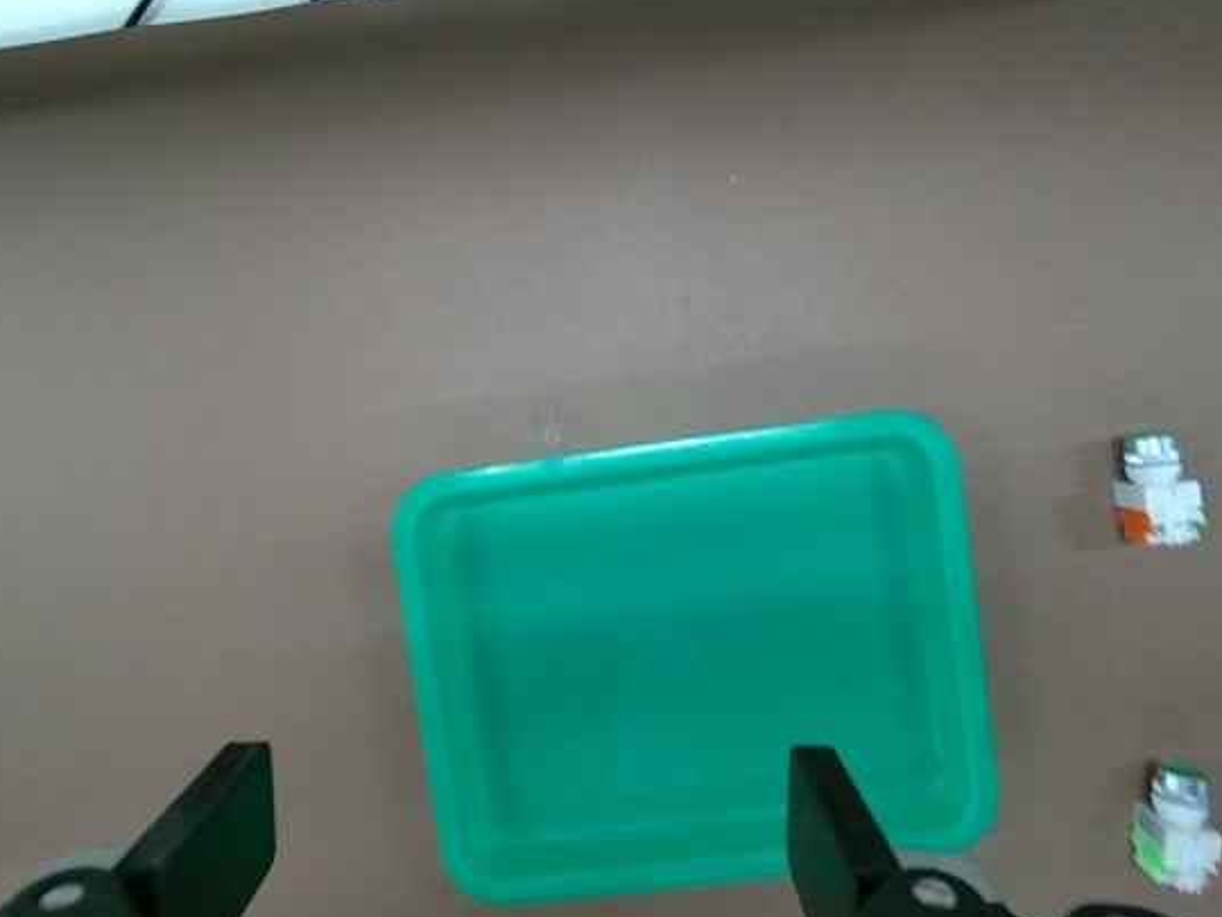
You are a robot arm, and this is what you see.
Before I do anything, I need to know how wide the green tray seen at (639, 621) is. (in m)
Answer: 0.329 metres.
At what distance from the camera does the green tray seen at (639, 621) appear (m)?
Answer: 0.543 metres.
